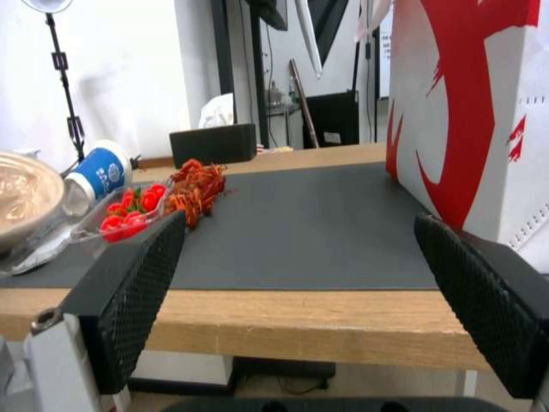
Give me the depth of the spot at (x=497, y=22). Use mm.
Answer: 189 mm
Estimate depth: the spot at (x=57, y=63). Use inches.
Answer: 31.2 in
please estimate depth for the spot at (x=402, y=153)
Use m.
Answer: 0.372 m
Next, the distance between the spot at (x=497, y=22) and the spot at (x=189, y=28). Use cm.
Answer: 88.1 cm
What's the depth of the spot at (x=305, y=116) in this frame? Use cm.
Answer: 266.4 cm
